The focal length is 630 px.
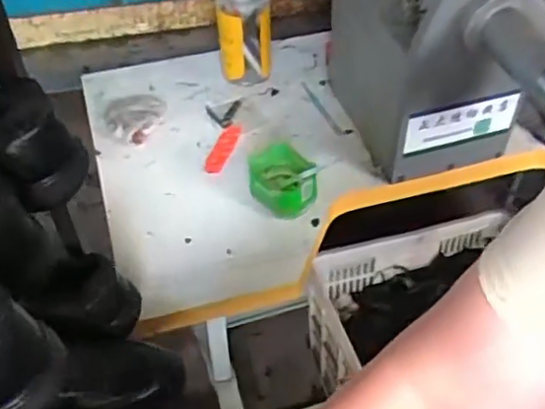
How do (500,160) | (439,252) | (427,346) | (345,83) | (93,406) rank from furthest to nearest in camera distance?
(439,252) > (345,83) > (500,160) > (93,406) > (427,346)

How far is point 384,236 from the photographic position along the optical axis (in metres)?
1.487

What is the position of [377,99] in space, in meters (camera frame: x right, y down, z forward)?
(0.141, -0.139, 0.853)

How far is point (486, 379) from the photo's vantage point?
34.0cm

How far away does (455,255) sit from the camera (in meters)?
1.605

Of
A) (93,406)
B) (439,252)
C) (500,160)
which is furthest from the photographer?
(439,252)

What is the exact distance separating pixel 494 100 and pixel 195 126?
0.480 meters

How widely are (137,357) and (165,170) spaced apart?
0.409m

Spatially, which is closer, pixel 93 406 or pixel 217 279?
pixel 93 406

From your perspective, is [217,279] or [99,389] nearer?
[99,389]

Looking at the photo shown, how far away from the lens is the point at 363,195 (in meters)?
0.968

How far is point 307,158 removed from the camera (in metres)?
0.951

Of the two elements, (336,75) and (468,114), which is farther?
(336,75)

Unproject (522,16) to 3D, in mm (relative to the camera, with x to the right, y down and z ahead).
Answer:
(294, -220, 756)

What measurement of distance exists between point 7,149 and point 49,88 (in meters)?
0.794

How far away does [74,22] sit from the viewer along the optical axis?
133.5cm

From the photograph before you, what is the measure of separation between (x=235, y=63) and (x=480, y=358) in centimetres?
87.2

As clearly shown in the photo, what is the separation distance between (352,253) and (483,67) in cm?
72.7

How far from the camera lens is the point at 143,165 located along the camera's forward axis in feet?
3.318

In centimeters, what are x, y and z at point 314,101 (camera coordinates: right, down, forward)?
(7.4, -17.8, 112.1)

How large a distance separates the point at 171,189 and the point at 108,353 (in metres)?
0.364

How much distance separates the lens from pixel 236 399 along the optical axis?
151.9 centimetres

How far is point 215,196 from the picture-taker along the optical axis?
961 millimetres
